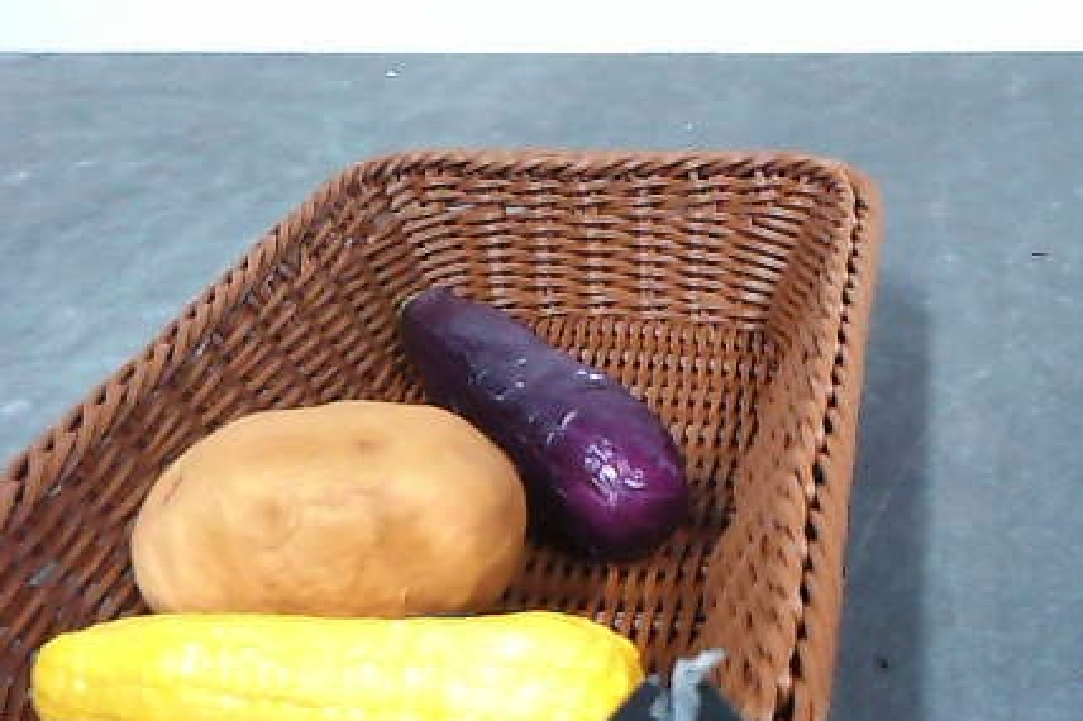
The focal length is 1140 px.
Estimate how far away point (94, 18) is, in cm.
78.0
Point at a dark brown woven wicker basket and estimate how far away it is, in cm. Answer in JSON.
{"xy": [709, 277], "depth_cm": 41.2}
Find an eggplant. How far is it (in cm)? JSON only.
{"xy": [598, 459], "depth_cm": 28.8}
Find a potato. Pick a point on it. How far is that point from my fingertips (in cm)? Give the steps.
Where the fingertips would meet: at (687, 702), depth ≈ 13.4 cm
Potato: at (345, 509), depth ≈ 24.8 cm
Forward = object depth - fingertip depth = 24.8 - 13.4 = 11.4 cm
Right of the fingertips ≈ -7.4 cm
Down from the fingertips ≈ -2.0 cm
Total distance = √(forward² + right² + down²) = √(11.4² + (-7.4)² + (-2.0)²) = 13.7 cm
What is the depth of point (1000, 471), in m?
0.356
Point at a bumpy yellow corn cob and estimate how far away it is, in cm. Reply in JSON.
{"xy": [512, 689], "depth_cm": 21.8}
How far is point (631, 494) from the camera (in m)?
0.287
